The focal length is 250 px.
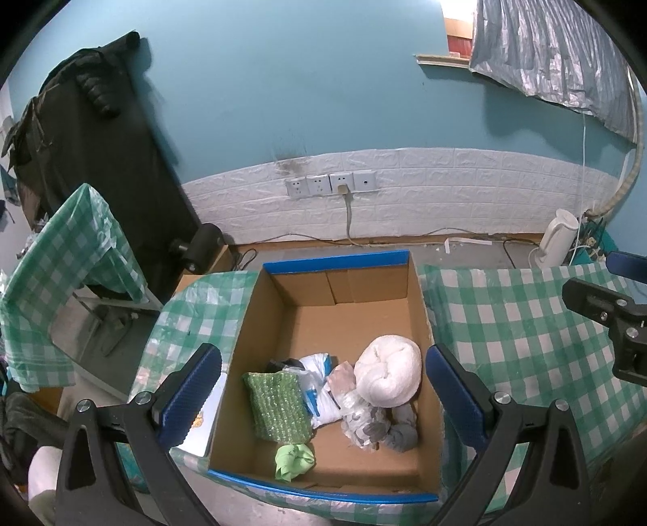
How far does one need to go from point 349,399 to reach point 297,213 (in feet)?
2.724

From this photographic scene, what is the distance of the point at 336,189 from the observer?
87.8 centimetres

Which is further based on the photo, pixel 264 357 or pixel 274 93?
pixel 274 93

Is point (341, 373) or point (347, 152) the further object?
point (347, 152)

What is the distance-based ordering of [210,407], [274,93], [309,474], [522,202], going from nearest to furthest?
[309,474], [210,407], [274,93], [522,202]

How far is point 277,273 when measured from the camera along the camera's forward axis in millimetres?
385

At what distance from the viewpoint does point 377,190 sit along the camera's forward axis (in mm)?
853

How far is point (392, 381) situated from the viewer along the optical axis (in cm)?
23.5

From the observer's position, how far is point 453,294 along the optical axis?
1.207 ft

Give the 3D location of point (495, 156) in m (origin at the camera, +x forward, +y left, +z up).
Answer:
(0.638, -0.606, 0.406)

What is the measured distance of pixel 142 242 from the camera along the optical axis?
76.7 cm

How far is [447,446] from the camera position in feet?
0.742

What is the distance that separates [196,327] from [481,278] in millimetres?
559

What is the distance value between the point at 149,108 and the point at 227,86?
1.254 feet

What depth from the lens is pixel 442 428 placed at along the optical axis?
0.553 ft

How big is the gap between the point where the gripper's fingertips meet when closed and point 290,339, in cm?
28.3

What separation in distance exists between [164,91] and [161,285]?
2.585 feet

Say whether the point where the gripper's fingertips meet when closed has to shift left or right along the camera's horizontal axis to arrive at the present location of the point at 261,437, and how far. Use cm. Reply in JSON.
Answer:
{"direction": "left", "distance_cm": 8.1}

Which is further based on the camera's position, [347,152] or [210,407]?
[347,152]

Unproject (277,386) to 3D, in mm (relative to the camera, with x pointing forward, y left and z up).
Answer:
(275, 54, -138)

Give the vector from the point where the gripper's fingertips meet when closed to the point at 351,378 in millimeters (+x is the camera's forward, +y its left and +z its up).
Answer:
(161, -37, -99)

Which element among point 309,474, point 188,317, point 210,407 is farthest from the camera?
point 188,317

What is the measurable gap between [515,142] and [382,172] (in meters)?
0.521

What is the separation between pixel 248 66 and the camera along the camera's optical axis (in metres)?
0.553

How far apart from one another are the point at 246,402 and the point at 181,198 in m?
0.994

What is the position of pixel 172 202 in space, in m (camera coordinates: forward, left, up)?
(0.903, 0.643, 0.302)

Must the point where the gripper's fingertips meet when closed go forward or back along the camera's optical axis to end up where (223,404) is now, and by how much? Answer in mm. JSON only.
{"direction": "forward", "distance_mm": 101}
